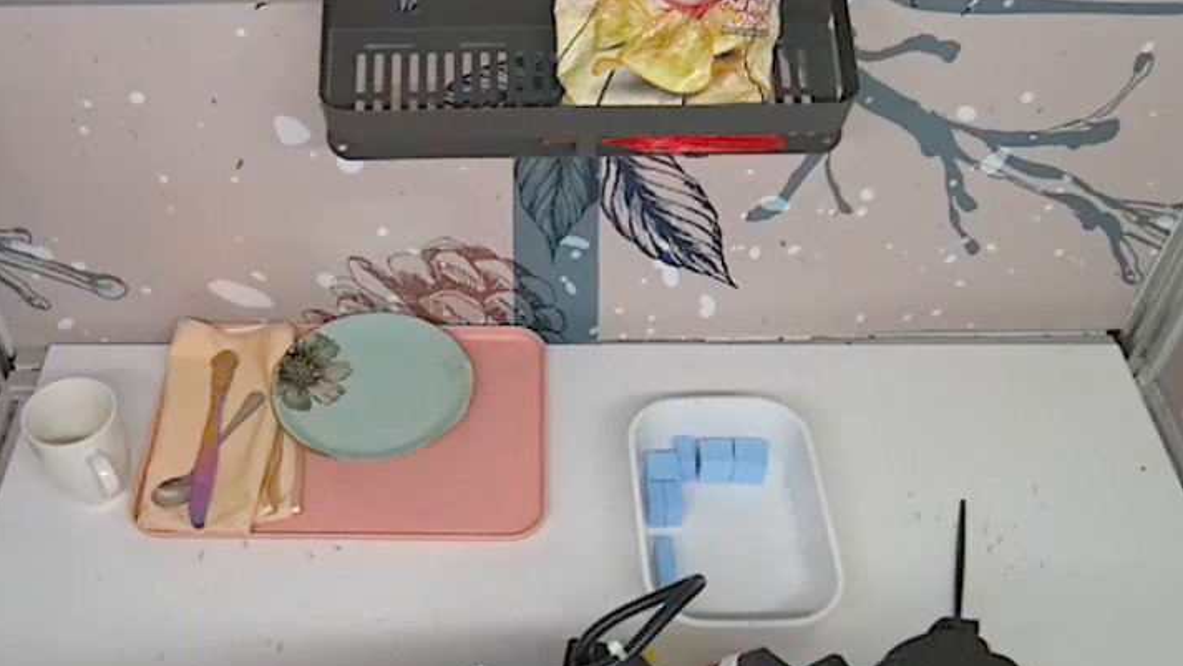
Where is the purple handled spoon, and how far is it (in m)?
(201, 489), 1.106 m
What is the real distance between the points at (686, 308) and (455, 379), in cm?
25.2
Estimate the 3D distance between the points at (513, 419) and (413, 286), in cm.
17.8
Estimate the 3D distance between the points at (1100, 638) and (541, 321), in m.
0.593
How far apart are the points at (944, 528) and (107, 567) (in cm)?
75.5
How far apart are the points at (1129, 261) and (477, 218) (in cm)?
64.9
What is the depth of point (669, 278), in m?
1.220
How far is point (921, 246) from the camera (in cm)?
119.3
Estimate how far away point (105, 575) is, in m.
1.063
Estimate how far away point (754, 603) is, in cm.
103.1
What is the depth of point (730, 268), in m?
1.214
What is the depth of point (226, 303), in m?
1.229
